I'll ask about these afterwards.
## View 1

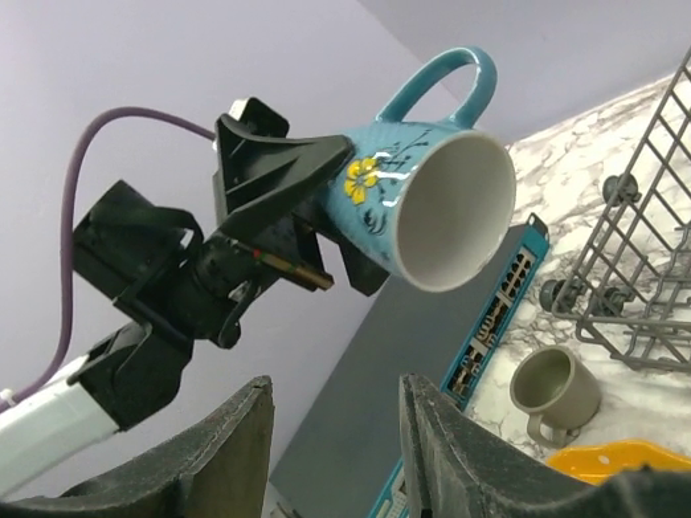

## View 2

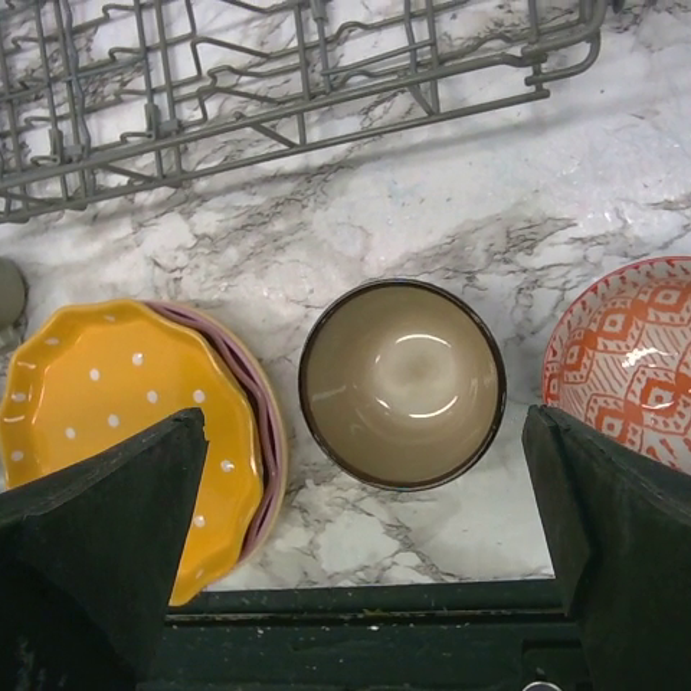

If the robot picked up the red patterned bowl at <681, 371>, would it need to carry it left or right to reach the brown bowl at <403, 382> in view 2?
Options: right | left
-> left
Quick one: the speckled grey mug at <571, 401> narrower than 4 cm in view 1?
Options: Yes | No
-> No
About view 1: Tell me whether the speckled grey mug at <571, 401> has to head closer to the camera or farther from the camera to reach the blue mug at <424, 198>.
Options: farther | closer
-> closer
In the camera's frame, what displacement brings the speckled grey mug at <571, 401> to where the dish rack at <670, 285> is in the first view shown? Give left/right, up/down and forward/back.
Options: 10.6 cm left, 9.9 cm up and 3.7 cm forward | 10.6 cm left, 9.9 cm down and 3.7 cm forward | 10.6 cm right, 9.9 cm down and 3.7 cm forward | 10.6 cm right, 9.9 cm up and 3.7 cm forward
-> 10.6 cm right, 9.9 cm up and 3.7 cm forward
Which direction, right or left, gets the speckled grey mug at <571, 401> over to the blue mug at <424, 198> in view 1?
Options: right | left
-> left
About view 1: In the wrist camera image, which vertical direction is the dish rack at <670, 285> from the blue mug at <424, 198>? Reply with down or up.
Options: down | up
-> down
